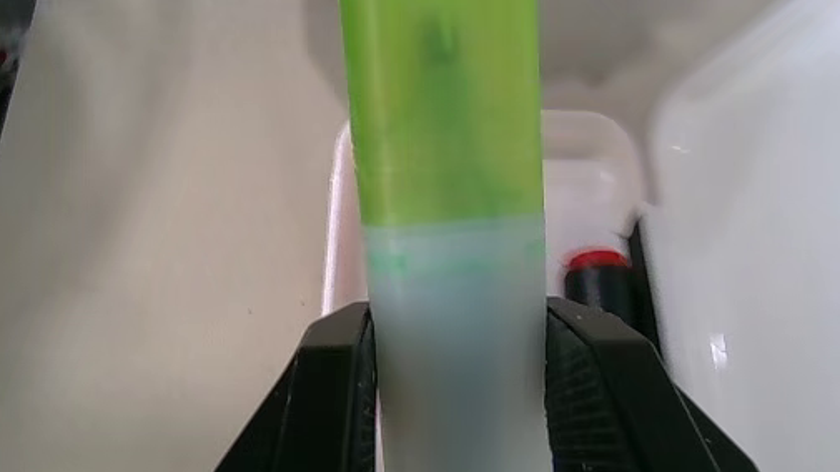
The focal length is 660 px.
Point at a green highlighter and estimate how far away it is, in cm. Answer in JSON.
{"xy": [438, 20], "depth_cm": 8.3}
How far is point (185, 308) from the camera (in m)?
0.206
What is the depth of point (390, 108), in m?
0.084
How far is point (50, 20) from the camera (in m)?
0.251
